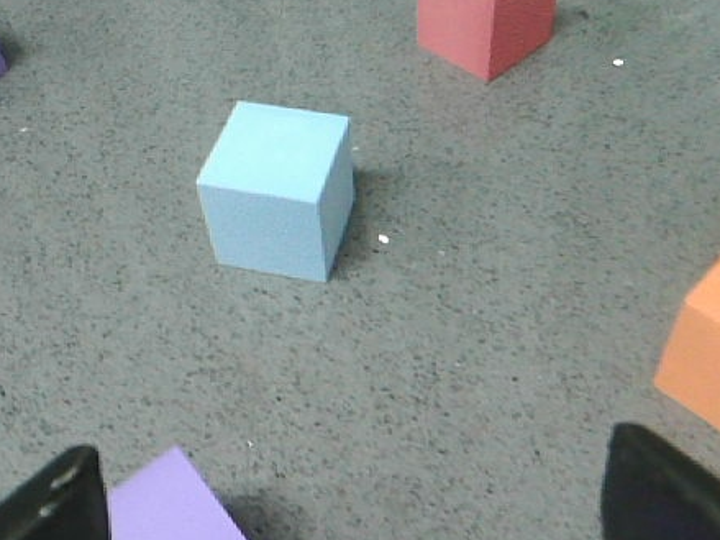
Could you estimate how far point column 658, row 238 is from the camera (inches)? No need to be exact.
16 in
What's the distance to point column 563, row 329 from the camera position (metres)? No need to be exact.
0.38 m
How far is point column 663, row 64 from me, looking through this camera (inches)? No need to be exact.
20 in
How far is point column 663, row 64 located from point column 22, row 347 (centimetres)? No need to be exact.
40 cm
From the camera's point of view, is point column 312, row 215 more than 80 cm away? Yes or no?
no
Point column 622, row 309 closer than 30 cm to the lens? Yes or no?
no
